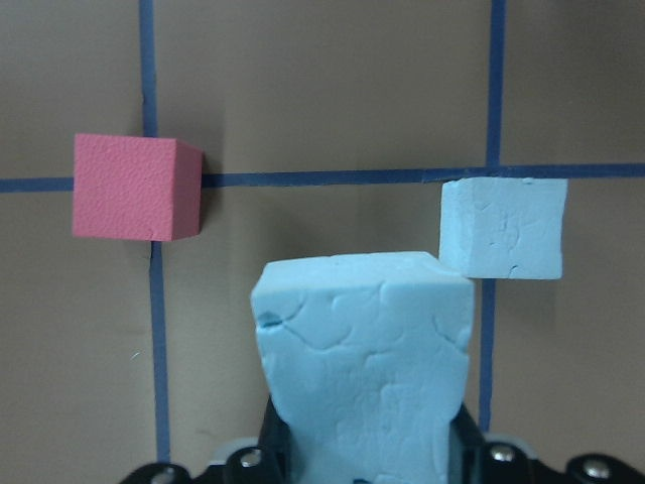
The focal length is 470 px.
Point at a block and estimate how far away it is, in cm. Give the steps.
Pixel: (364, 333)
Edges: (263, 368), (467, 368)
Apparent span = 467 − 263 = 204 px
Physical span ≈ 5.7 cm
Depth = focal length × physical span / apparent span = 470 × 5.7 / 204 = 13.1 cm
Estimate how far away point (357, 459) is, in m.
0.134
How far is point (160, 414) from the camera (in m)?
0.340
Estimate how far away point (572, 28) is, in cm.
32.8
